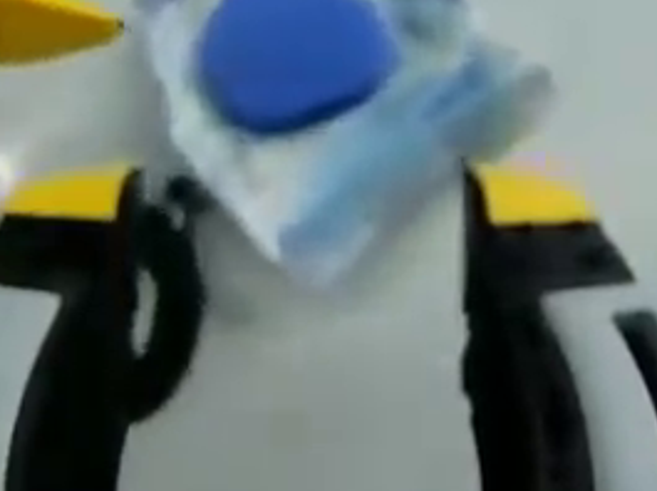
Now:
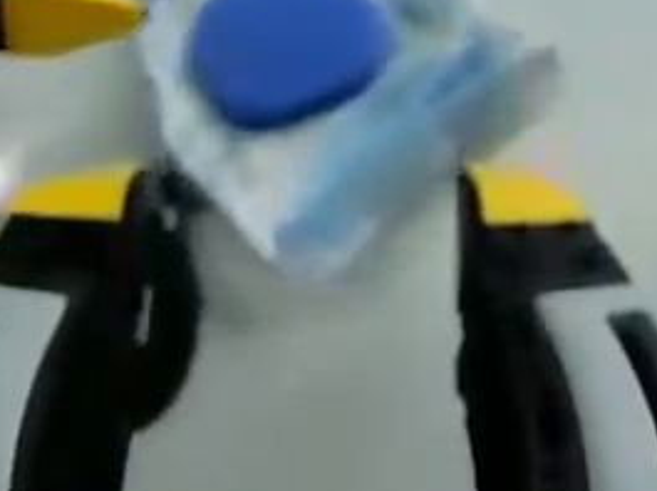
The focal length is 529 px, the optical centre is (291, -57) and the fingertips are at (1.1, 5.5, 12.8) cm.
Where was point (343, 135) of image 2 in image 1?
[346, 143]
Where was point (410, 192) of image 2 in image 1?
[409, 199]
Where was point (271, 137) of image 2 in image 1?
[276, 143]
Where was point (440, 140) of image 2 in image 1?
[438, 151]
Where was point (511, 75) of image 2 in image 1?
[509, 92]
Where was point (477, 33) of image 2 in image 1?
[475, 52]
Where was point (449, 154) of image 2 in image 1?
[448, 165]
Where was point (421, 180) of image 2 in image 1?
[420, 188]
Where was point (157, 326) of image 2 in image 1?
[160, 322]
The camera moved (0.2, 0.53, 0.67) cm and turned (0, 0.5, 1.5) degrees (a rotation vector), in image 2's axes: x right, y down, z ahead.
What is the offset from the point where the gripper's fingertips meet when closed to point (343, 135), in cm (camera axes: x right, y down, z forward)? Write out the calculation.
Same point in image 1: (346, 143)
Lens distortion: small
Corrected for the turn = (346, 143) rotated by (0, -0.5, -1.5) degrees = (347, 141)
Disparity in y = 141 − 135 = 6 px, too small to triangulate
Depth ≈ 16.7 cm
Right of the camera ≈ 1.7 cm
Down from the camera ≈ 6.4 cm
From the fingertips = (right, down, depth) − fingertips = (1.7, 6.4, 16.7) − (1.1, 5.5, 12.8) = (0.6, 0.9, 3.9) cm
Between the fingers? no
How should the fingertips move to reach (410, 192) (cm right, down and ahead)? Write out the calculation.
Same point in image 1: (409, 199)
Lens distortion: too large to triangulate
Depth ≈ 14.8 cm
Right of the camera ≈ 3.7 cm
Down from the camera ≈ 7.7 cm
From the fingertips = (right, down, depth) − fingertips = (3.7, 7.7, 14.8) − (1.1, 5.5, 12.8) = (2.6, 2.2, 2.0) cm
Between the fingers? no
